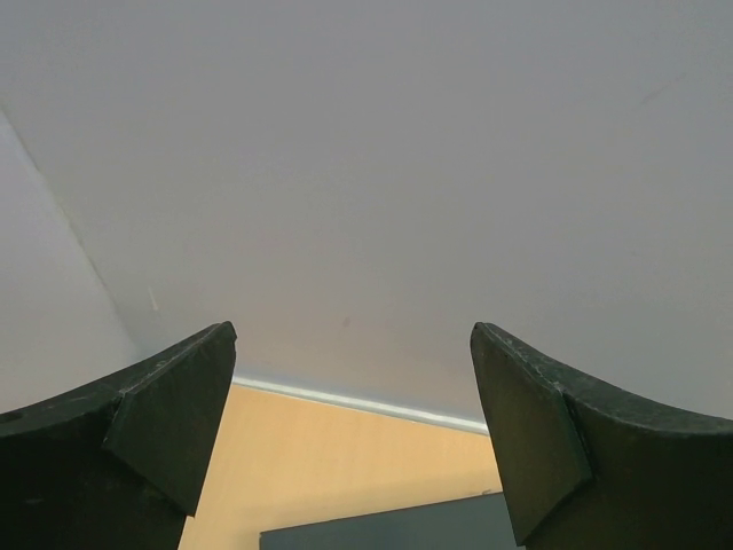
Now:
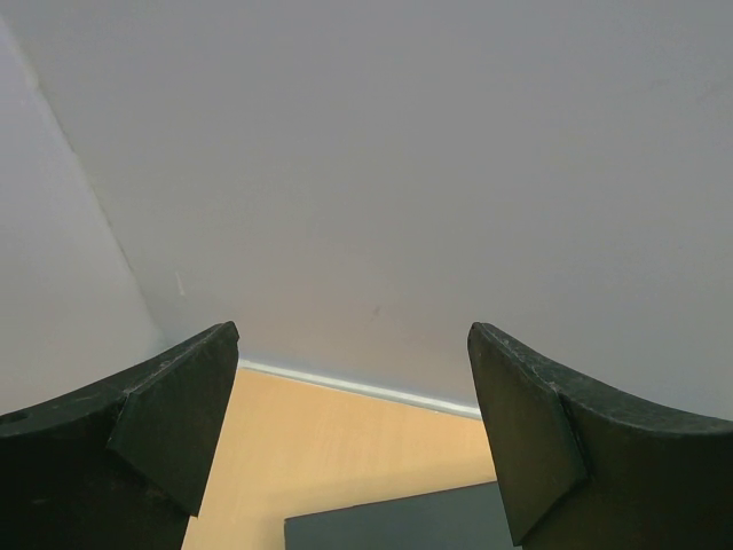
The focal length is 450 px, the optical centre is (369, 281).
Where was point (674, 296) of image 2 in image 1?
[635, 301]
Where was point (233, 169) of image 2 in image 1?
[196, 184]
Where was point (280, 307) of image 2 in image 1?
[253, 320]
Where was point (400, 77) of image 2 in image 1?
[350, 93]
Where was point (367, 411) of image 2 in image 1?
[344, 423]
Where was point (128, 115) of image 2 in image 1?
[91, 133]
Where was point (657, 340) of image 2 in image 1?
[624, 346]
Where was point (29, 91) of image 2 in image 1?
out of view
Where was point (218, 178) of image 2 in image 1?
[182, 193]
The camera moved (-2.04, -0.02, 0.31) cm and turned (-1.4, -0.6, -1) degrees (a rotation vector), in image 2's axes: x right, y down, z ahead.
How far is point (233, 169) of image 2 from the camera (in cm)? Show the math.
In image 1: (196, 184)
Lens distortion: small
Corrected for the turn = (196, 184) rotated by (1.4, 0.6, 1) degrees = (202, 170)
Disparity in x = 202 - 233 = -31 px
Pixels from centre = 202 - 369 = -167 px
Depth = (focal length * move right - pixels from centre * move ahead) / disparity = (450 * (-2.04) - (-167) * 0.31) / (-31) = (-918 - (-51.77)) / (-31) = -866.23 / (-31) = 27.9 cm
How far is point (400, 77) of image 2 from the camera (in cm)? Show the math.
In image 1: (350, 93)
Lens distortion: small
Corrected for the turn = (350, 93) rotated by (1.4, 0.6, 1) degrees = (358, 80)
Disparity in x = 358 - 400 = -42 px
Pixels from centre = 358 - 369 = -11 px
Depth = (focal length * move right - pixels from centre * move ahead) / disparity = (450 * (-2.04) - (-11) * 0.31) / (-42) = (-918 - (-3.41)) / (-42) = -914.59 / (-42) = 21.8 cm
